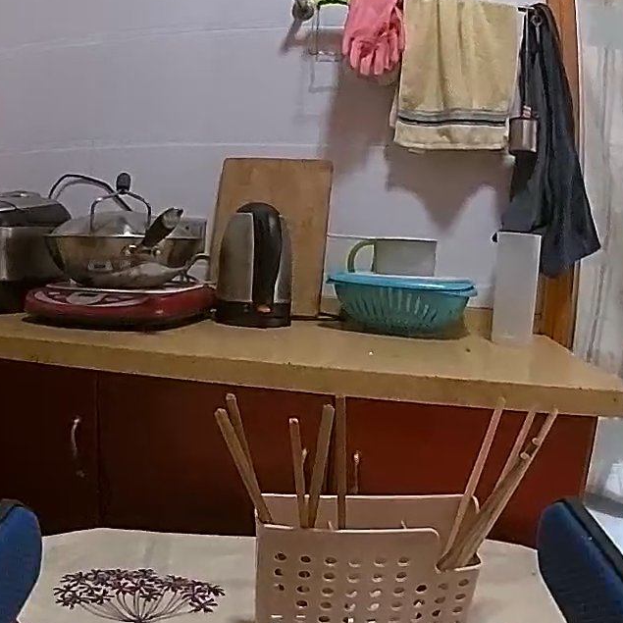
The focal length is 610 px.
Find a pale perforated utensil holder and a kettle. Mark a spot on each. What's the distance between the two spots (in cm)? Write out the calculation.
Pale perforated utensil holder: at (359, 600), depth ≈ 43.4 cm
Kettle: at (255, 241), depth ≈ 108.1 cm
Gap in the image plane ≈ 39.3 cm
Depth gap = 108.1 - 43.4 = 64.7 cm
Total distance = sqrt(gap in the image plane^2 + depth gap^2) = sqrt(39.3^2 + 64.7^2) = 75.7 cm
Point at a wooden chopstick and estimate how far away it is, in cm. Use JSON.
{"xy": [223, 418], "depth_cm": 39.2}
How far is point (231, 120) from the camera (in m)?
1.34
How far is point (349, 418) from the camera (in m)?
0.81
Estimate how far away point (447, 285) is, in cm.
104.9
